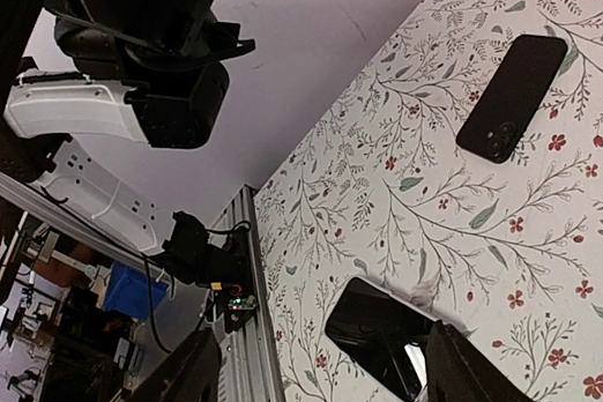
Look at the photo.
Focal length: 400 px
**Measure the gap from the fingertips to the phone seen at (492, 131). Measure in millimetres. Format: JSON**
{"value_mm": 315}

